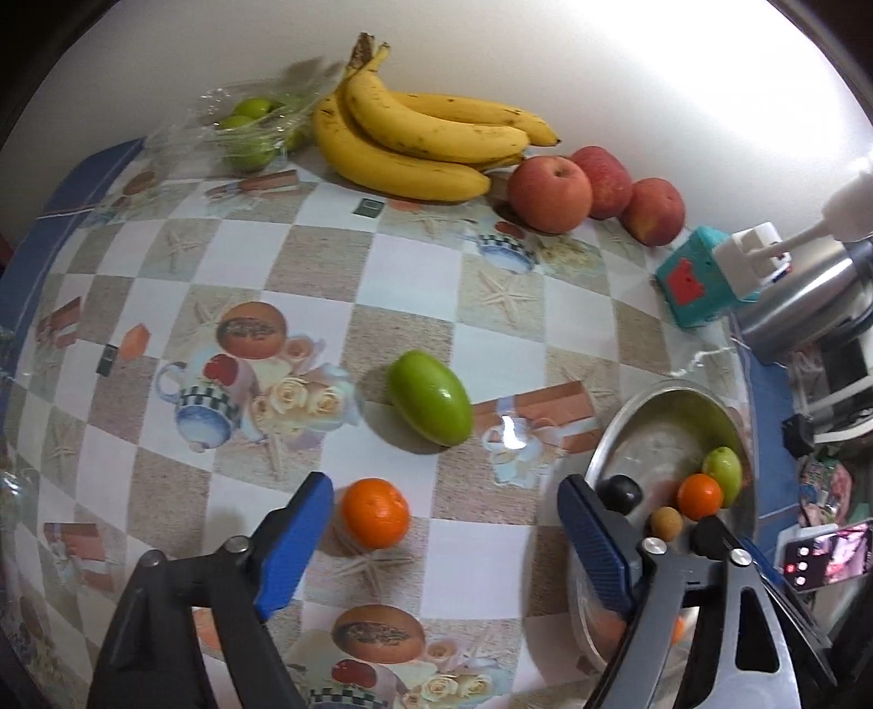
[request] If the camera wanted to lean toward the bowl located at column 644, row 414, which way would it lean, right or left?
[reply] right
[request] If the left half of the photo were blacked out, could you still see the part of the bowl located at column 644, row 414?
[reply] yes
